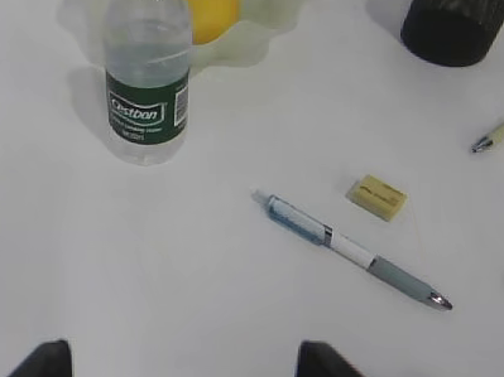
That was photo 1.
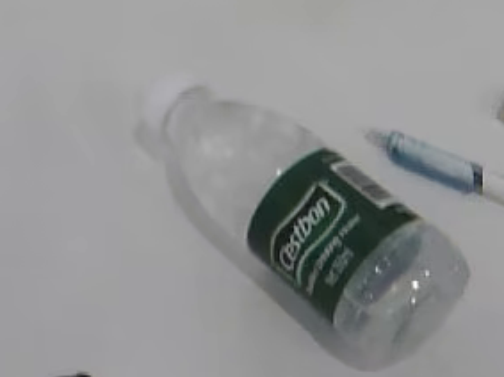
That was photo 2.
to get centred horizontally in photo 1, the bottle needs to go right.
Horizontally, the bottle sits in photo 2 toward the right.
